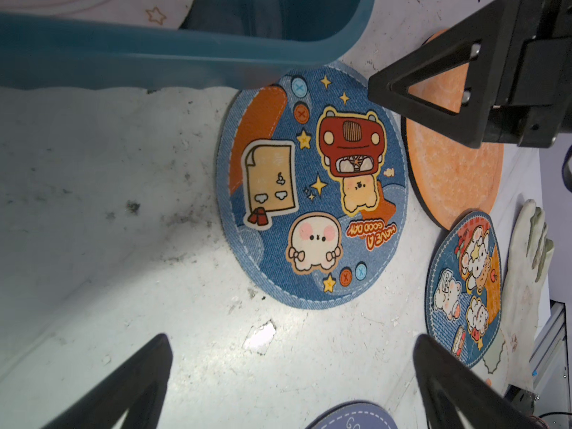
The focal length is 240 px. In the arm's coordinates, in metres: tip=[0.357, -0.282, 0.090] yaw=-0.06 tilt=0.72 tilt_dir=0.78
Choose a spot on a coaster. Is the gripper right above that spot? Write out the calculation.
Coaster: at (312, 167)
Going straight down, the gripper lands at: (243, 300)
Offset right in the picture ≈ 0.049 m
Offset up in the picture ≈ 0.084 m
Picture right, in the arm's axes = (cos(yaw), sin(yaw)) = (cos(-0.06), sin(-0.06)) = (0.998, -0.060)
Picture up, in the arm's axes = (-sin(yaw), cos(yaw)) = (0.060, 0.998)
Move = offset right × picture right + offset up × picture up = 0.049 × (0.998, -0.060) + 0.084 × (0.060, 0.998) = (0.054, 0.081) m
Target = tip + move = (0.357, -0.282) + (0.054, 0.081) = (0.411, -0.201) m
Distance to move = √(0.054² + 0.081²) = 0.097 m
Lined up (within 0.02 m)? 0.097 ≥ 0.02, so no
